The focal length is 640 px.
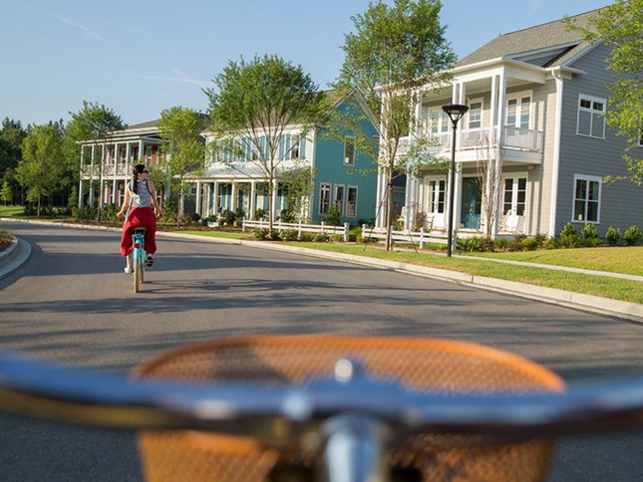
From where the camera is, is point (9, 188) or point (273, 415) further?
point (9, 188)

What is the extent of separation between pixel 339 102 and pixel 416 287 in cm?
2570

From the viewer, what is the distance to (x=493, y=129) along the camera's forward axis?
2539 centimetres

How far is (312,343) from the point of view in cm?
152

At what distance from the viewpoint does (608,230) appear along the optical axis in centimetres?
2622

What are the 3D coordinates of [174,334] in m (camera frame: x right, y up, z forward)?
(-1.61, -1.02, 7.11)

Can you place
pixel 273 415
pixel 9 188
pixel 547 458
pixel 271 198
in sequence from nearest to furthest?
1. pixel 273 415
2. pixel 547 458
3. pixel 271 198
4. pixel 9 188

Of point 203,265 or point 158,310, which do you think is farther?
point 203,265

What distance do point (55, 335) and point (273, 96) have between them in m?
24.6

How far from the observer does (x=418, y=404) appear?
2.24ft

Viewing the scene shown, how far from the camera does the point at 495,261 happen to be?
1834 centimetres

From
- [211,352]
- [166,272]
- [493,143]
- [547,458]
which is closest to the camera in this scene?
[547,458]

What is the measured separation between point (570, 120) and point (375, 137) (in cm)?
809

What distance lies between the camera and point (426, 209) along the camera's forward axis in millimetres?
30825

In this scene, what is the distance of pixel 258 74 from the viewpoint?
1181 inches

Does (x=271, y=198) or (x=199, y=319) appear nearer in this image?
(x=199, y=319)

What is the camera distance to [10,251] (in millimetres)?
16317

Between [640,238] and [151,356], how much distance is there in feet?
85.9

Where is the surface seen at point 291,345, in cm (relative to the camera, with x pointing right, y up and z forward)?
(-7, -25, 154)

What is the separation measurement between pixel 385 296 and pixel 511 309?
2145 millimetres

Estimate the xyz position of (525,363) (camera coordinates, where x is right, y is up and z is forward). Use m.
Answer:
(0.43, -0.26, 1.36)

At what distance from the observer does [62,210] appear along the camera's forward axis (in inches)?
2387

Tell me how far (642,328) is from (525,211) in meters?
18.2
